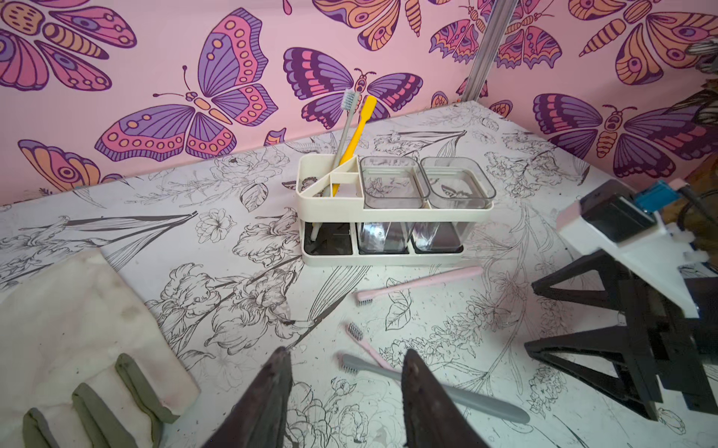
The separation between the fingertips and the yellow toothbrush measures 9.4 inches.
